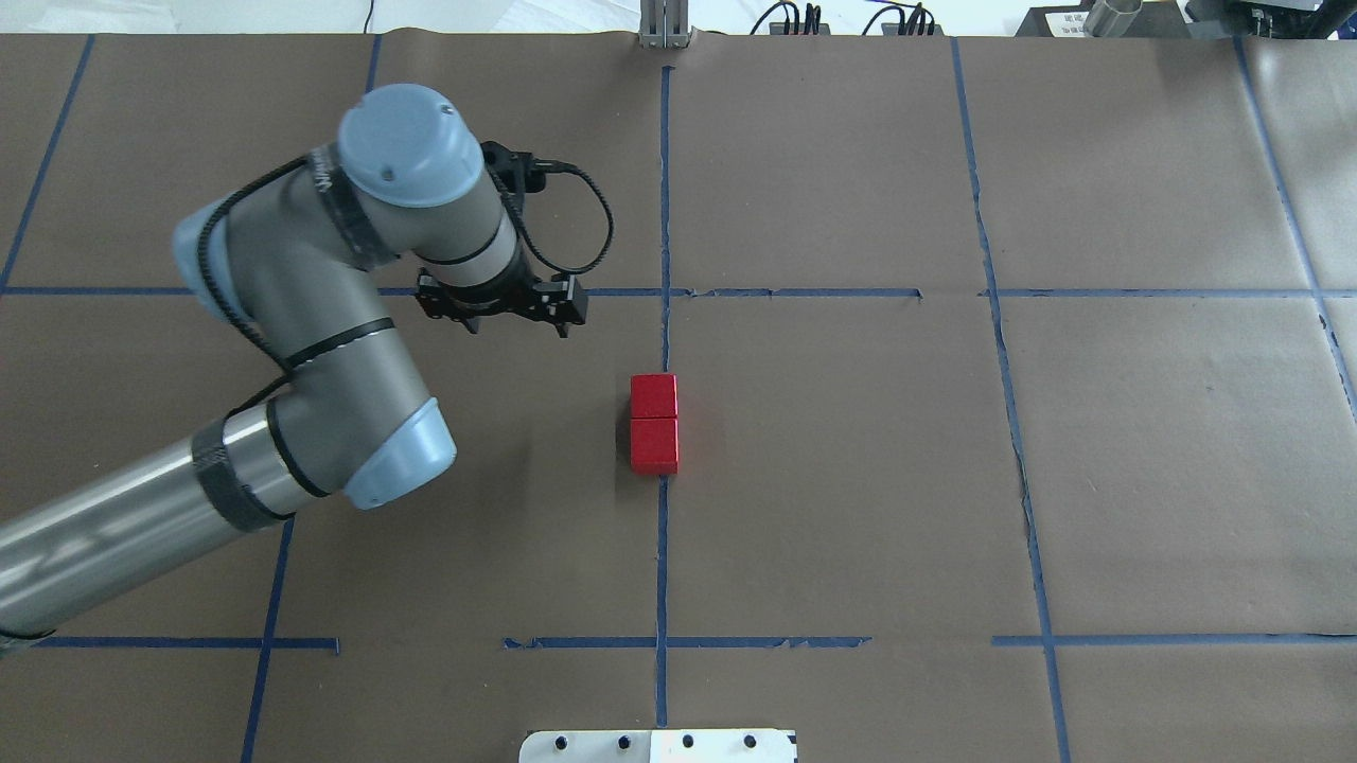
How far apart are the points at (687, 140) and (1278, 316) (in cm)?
75.5
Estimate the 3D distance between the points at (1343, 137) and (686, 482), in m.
0.99
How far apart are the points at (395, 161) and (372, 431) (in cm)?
16.7
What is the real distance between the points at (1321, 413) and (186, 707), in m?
1.26
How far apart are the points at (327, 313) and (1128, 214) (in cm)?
93.5
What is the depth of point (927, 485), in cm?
81.9
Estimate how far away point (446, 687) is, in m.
0.74
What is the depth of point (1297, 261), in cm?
92.3
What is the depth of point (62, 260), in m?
0.90
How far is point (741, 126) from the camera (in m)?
0.99
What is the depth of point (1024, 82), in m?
1.02
